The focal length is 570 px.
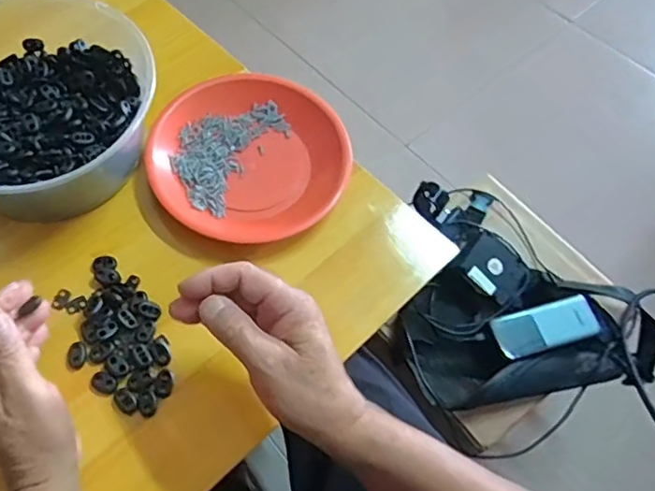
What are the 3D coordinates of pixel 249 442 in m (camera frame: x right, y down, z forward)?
(-0.067, 0.157, 0.466)

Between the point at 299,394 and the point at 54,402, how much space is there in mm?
164

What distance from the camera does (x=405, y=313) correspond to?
792 millimetres

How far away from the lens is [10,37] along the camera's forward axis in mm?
520

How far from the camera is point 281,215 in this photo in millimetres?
544

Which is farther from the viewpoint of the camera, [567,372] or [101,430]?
[567,372]

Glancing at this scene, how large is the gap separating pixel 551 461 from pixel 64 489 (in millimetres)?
923

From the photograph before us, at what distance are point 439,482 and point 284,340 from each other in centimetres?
12.3

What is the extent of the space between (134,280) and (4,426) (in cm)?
17.2

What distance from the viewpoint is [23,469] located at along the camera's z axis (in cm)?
34.7

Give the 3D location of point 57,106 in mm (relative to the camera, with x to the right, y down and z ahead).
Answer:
(-262, -135, 502)

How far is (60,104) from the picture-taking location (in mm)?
504

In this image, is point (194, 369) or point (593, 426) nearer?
point (194, 369)

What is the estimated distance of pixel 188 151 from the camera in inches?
21.81

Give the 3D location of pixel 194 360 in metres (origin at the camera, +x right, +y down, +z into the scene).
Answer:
(-0.115, 0.096, 0.473)

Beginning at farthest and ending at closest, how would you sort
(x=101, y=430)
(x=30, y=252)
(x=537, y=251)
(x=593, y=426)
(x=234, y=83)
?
(x=593, y=426)
(x=537, y=251)
(x=234, y=83)
(x=30, y=252)
(x=101, y=430)

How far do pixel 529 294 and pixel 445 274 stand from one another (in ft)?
0.403

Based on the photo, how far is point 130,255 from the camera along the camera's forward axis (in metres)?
0.504

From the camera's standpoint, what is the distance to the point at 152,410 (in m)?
0.448

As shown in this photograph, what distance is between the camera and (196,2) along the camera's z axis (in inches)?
79.42

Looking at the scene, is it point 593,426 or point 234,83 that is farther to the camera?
point 593,426

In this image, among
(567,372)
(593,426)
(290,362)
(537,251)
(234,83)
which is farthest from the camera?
(593,426)

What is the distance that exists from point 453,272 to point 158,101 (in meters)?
0.481
